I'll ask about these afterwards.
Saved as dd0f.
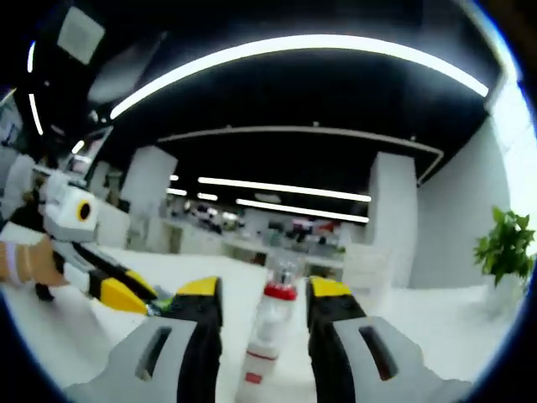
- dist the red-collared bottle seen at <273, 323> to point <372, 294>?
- approx. 10.0 centimetres
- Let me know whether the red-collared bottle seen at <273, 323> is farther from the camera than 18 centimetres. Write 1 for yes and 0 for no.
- 0
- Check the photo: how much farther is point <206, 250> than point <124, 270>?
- approx. 246.2 centimetres
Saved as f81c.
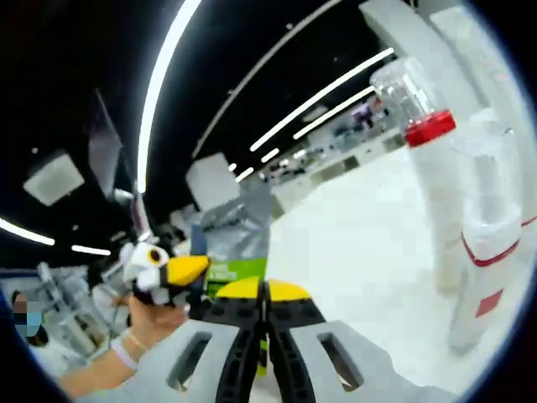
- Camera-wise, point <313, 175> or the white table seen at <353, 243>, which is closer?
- the white table seen at <353, 243>
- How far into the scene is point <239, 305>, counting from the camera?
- approx. 7.4 centimetres
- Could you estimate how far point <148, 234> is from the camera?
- approx. 57.9 centimetres
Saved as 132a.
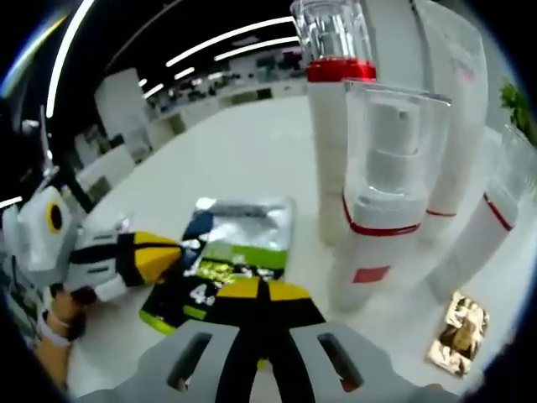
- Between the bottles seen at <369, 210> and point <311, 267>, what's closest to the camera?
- the bottles seen at <369, 210>
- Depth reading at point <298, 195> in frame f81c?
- approx. 280.0 centimetres
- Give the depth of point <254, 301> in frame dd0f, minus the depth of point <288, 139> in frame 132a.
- 10.7 centimetres
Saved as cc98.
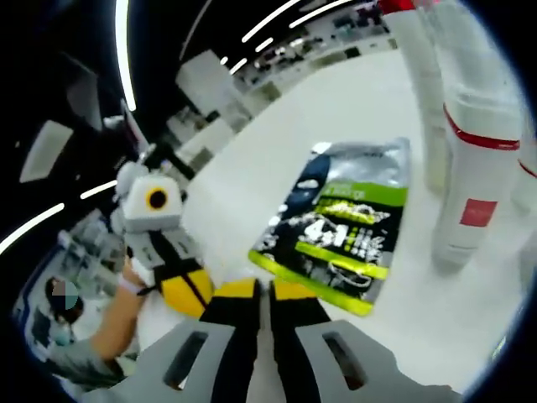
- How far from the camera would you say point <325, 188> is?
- approx. 15.9 centimetres
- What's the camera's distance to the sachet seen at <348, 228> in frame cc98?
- approx. 11.8 centimetres
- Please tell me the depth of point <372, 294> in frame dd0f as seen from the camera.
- approx. 13.3 centimetres
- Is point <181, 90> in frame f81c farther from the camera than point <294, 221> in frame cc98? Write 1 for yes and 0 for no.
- 1
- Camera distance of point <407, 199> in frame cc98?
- approx. 10.0 centimetres
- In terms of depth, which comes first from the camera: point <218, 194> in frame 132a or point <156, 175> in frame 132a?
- point <218, 194> in frame 132a
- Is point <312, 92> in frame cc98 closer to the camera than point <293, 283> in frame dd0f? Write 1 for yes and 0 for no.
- 0
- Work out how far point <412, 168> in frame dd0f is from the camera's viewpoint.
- approx. 214.0 centimetres
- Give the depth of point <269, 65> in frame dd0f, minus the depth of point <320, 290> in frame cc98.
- 166.0 centimetres
